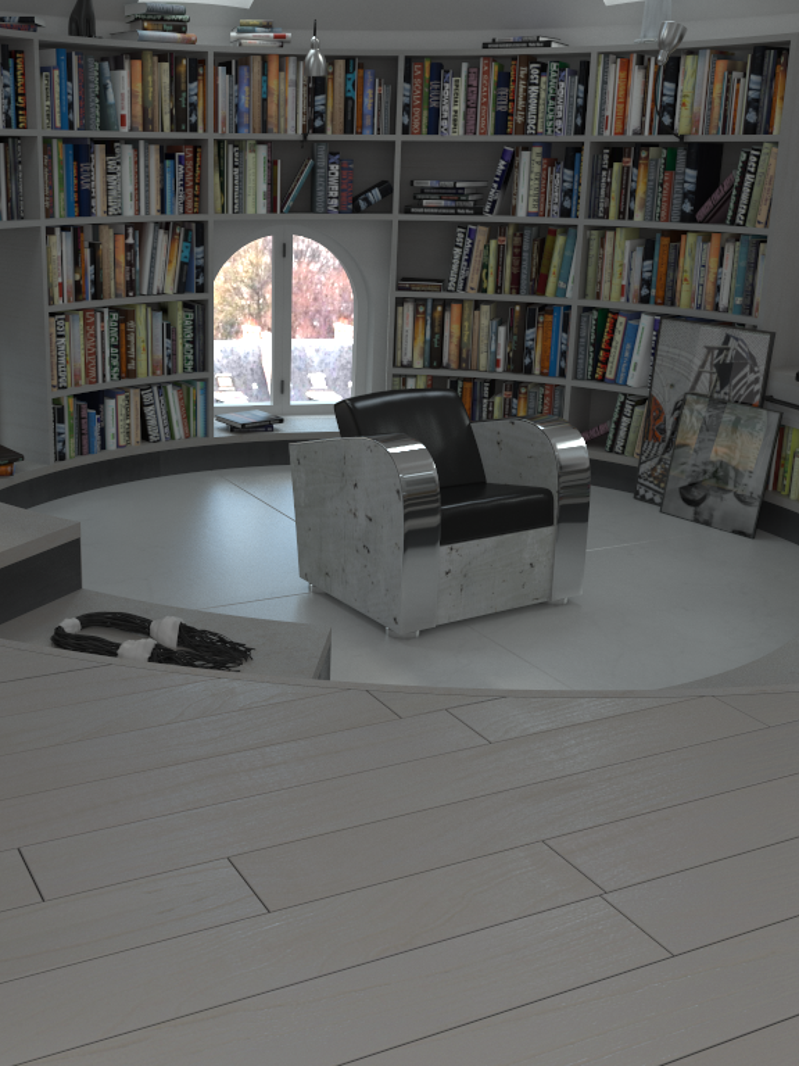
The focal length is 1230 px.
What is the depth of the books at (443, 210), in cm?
624.2
